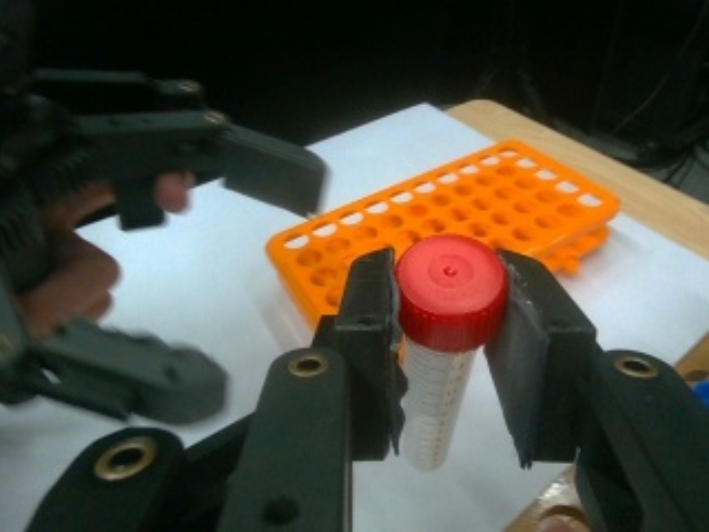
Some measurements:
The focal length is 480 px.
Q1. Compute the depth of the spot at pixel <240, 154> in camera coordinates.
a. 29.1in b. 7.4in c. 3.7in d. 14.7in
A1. b

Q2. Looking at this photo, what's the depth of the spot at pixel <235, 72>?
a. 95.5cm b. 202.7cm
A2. a

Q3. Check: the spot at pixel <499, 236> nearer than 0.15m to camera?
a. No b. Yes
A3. a

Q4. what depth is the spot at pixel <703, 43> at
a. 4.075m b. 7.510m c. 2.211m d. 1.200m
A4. d

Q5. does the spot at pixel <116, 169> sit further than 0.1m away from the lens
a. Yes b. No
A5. a

